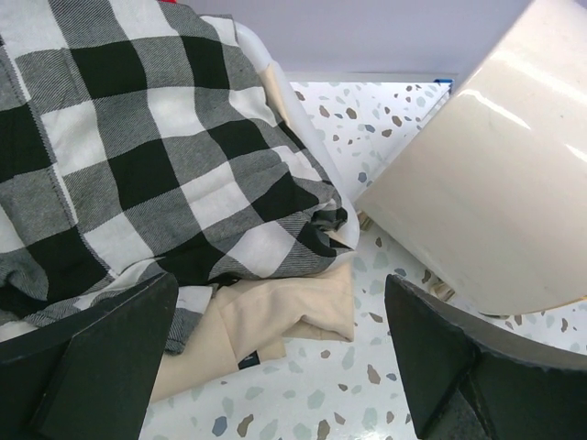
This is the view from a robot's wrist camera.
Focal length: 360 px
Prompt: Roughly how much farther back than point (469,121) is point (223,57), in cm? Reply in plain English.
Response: The depth of point (223,57) minus the depth of point (469,121) comes out to 7.3 centimetres.

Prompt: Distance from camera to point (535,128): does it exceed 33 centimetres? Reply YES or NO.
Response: NO.

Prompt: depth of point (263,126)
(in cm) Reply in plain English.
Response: The range from the camera to point (263,126) is 30.2 centimetres.

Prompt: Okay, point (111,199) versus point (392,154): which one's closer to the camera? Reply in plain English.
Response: Of point (392,154) and point (111,199), the one nearer the lens is point (111,199).

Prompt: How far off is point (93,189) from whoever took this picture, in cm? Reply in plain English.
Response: Point (93,189) has a depth from the camera of 23.4 centimetres.

